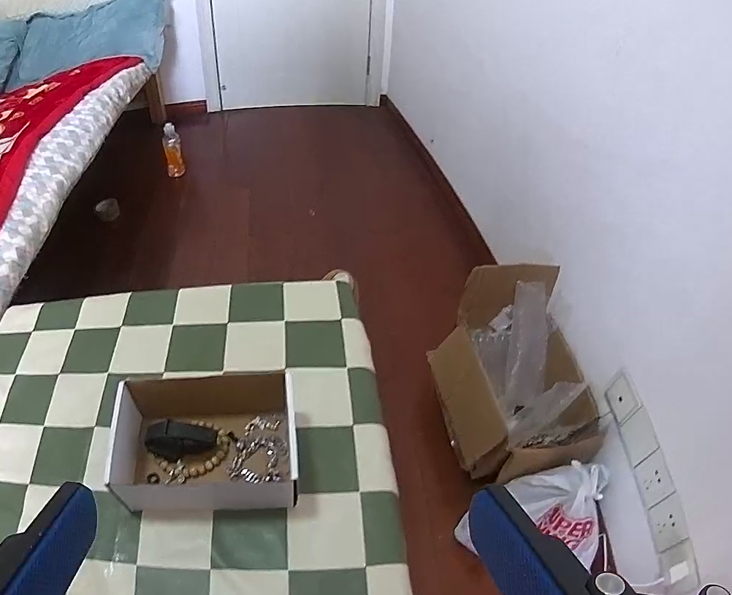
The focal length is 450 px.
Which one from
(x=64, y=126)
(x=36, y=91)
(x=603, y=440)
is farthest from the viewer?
(x=36, y=91)

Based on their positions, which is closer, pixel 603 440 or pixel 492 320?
pixel 603 440

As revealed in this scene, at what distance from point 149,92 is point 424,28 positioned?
4.587ft

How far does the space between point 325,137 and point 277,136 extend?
226 millimetres

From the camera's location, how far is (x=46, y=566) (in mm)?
62

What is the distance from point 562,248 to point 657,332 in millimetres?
359

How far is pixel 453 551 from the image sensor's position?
81.1cm

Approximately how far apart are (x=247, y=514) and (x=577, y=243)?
0.891 meters

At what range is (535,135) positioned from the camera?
3.515 feet

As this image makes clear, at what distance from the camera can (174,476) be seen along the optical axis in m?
0.417

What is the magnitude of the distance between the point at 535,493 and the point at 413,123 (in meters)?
1.745

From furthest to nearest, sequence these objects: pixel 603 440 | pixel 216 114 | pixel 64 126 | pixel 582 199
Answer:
pixel 216 114 → pixel 64 126 → pixel 582 199 → pixel 603 440

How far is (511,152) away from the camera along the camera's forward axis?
1.206m

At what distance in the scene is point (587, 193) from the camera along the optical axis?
2.953 ft

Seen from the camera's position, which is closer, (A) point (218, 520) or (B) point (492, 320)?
(A) point (218, 520)

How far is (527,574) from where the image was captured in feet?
0.254

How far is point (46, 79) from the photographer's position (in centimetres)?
143.5

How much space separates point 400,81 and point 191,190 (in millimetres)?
1209

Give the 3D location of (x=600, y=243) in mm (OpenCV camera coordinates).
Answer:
(505, -129, 871)

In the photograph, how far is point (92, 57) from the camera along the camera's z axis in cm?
152.5

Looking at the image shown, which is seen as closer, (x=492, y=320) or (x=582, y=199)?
(x=582, y=199)

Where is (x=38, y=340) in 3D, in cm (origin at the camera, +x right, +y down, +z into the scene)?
(-46.5, 5.0, 52.0)

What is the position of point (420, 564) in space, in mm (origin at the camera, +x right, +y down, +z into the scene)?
(130, 522, 785)
